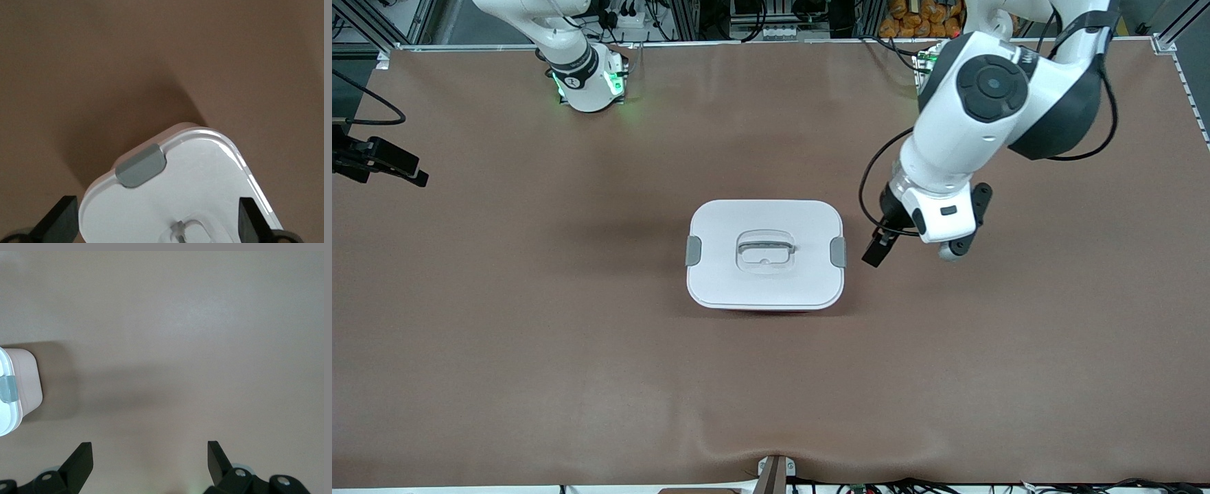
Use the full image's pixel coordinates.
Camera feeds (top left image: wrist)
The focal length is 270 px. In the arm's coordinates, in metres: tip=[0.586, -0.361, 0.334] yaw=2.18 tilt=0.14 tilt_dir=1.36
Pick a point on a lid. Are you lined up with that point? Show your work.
Lid: pixel (180, 204)
Going straight down, the gripper lands at: (150, 108)
Offset right in the picture ≈ 0.034 m
Offset up in the picture ≈ -0.105 m
Picture right, in the arm's axes = (cos(yaw), sin(yaw)) = (cos(2.18), sin(2.18)) = (-0.572, 0.820)
Picture up, in the arm's axes = (-sin(yaw), cos(yaw)) = (-0.820, -0.572)
Move = offset right × picture right + offset up × picture up = 0.034 × (-0.572, 0.820) + (-0.105) × (-0.820, -0.572) = (0.067, 0.088) m
New position = tip + move = (0.586, -0.361) + (0.067, 0.088) = (0.653, -0.273) m
Distance to move = √(0.067² + 0.088²) = 0.111 m
Lined up (within 0.02 m)? 0.111 ≥ 0.02, so no
